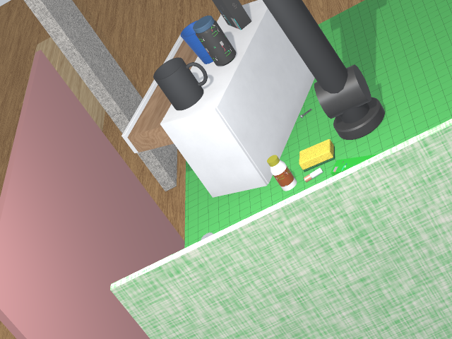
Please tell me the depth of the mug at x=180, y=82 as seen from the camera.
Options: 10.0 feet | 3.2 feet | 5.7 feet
10.0 feet
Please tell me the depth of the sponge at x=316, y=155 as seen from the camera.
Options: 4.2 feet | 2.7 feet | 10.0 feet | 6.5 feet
10.0 feet
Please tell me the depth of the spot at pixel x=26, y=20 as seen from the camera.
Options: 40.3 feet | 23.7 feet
23.7 feet
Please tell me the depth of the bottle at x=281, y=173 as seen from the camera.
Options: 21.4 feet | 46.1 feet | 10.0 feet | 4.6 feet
10.0 feet
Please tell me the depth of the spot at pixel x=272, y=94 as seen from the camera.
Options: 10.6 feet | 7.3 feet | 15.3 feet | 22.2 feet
10.6 feet
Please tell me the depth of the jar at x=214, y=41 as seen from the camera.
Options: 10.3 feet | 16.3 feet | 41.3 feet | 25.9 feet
10.3 feet
